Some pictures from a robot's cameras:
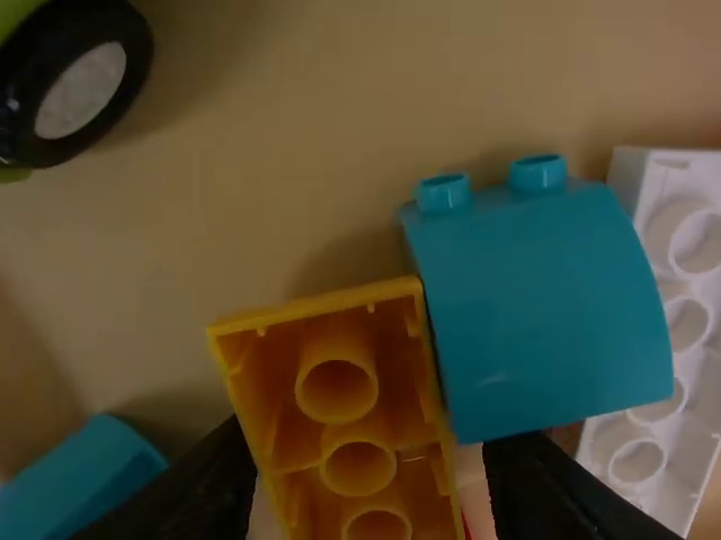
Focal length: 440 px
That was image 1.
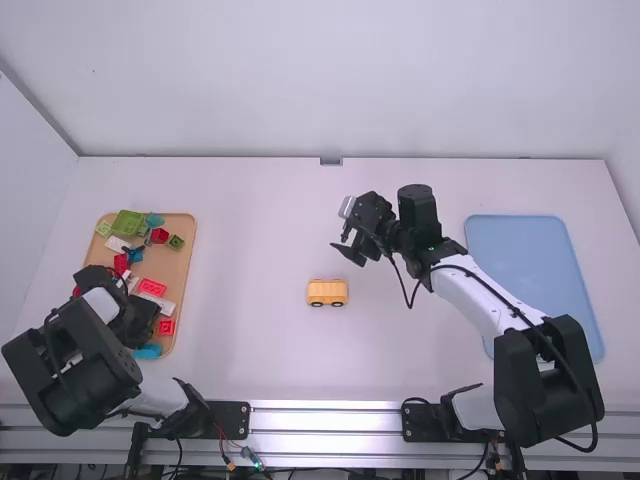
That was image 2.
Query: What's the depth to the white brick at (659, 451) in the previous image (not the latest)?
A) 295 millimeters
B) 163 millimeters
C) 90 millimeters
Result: C)
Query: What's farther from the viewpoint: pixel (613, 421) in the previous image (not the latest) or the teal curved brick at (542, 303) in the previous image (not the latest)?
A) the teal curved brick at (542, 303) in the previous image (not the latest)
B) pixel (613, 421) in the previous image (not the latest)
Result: B)
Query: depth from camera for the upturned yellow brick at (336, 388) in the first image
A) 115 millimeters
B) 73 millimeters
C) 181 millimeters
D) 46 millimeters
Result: B)
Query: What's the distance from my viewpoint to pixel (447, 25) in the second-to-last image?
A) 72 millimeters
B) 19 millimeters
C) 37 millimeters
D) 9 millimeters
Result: A)
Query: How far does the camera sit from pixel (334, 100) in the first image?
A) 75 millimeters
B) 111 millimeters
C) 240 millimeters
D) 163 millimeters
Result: A)
